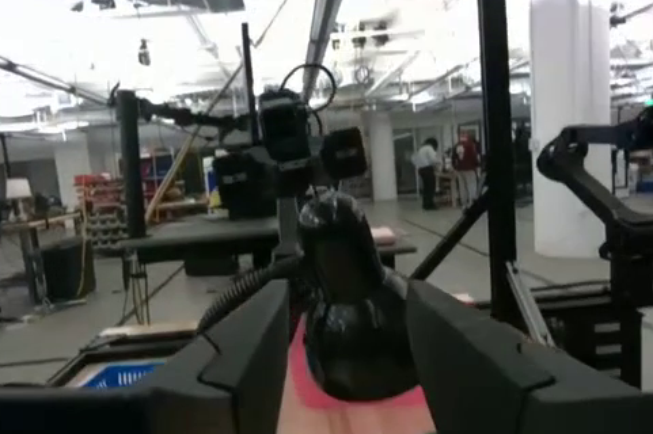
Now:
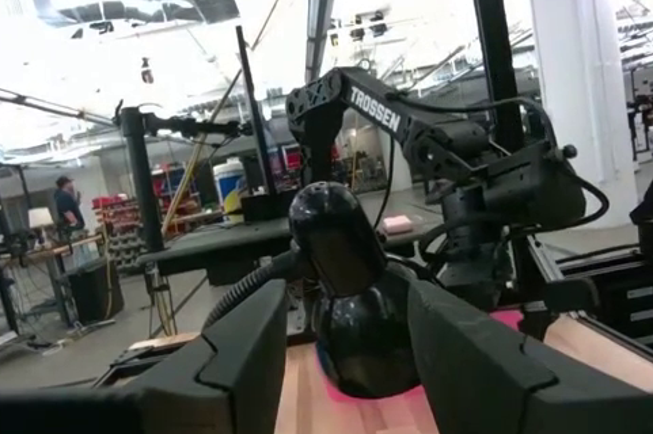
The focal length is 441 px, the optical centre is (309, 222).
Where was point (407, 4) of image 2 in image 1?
[411, 18]
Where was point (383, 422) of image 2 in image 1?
[352, 431]
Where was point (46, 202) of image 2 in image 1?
[26, 174]
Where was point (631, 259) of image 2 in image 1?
[600, 294]
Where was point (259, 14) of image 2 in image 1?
[266, 11]
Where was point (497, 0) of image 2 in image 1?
[502, 30]
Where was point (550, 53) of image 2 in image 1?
[544, 84]
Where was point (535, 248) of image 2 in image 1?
[512, 275]
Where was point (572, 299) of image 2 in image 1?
moved
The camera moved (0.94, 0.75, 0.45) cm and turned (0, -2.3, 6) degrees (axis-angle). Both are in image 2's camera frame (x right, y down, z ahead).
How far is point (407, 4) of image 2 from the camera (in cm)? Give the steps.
In image 1: (411, 18)
Lens distortion: small
With the camera's turn undone = (411, 18) rotated by (0, 2.3, -6) degrees = (408, 6)
Shift in y = 6 − 4 = 2 px, too small to triangulate
Depth ≈ 467.9 cm
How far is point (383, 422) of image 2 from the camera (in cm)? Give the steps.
In image 1: (352, 431)
Lens distortion: small
With the camera's turn undone = (352, 431) rotated by (0, 2.3, -6) degrees = (392, 426)
Shift in x = 392 − 383 = 9 px, too small to triangulate
Depth ≈ 54.0 cm
